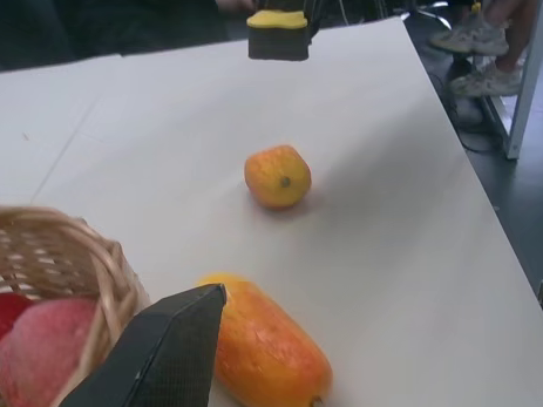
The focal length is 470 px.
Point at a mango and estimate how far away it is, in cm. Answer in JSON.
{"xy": [269, 365], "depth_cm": 22.7}
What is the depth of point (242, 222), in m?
0.376
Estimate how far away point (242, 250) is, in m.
0.352
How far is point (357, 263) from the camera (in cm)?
33.1
